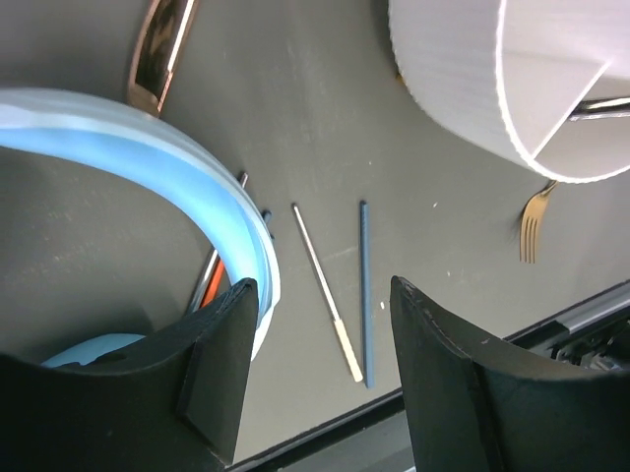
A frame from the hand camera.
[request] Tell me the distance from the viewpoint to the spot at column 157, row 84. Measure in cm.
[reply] 17.3 cm
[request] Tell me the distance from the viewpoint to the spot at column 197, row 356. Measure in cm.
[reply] 8.1 cm
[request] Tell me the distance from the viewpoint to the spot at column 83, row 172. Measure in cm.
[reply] 18.3 cm
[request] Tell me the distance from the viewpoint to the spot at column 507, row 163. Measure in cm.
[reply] 27.9 cm
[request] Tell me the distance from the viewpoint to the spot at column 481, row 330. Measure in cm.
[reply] 9.4 cm
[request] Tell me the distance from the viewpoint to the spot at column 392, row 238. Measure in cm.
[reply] 27.5 cm
